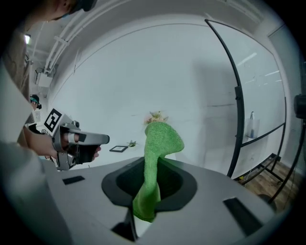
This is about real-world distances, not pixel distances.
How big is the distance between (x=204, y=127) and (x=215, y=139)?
17.5 centimetres

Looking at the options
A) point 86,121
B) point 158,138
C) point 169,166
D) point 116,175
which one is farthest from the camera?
point 86,121

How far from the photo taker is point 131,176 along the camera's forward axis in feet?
0.222

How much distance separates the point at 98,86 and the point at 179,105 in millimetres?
959

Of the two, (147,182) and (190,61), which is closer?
(147,182)

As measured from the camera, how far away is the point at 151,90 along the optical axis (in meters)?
0.615

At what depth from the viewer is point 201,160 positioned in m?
0.592

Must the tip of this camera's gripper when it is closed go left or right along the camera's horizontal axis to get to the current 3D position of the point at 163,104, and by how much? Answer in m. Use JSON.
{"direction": "right", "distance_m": 0.090}

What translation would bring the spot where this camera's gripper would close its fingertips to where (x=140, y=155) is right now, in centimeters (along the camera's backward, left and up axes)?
(-43.1, 9.4, -21.6)

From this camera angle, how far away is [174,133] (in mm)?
107

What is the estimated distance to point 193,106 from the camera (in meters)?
0.564

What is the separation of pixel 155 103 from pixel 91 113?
0.843 meters

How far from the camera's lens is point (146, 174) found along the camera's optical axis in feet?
0.290

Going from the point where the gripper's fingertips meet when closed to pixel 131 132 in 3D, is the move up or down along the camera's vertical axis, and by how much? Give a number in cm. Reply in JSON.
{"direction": "down", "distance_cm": 5.4}

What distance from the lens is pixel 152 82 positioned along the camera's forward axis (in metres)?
0.605

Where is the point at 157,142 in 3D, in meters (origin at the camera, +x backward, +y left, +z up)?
(-0.100, -0.006, -0.031)

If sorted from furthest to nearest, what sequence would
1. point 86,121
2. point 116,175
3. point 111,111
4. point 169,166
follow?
point 86,121
point 111,111
point 169,166
point 116,175

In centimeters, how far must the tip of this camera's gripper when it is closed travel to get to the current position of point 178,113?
54.9

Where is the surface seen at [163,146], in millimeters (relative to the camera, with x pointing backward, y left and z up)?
(-102, -16, -38)

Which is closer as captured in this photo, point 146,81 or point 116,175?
point 116,175

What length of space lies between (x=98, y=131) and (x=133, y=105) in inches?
23.40

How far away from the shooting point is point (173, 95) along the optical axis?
585 millimetres

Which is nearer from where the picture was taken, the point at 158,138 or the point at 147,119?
the point at 158,138

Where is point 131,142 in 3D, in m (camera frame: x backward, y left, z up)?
(-0.633, 0.205, -0.193)

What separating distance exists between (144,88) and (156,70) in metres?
0.208

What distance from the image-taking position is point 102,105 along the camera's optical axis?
72.7 cm

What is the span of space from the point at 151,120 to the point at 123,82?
1.626 ft
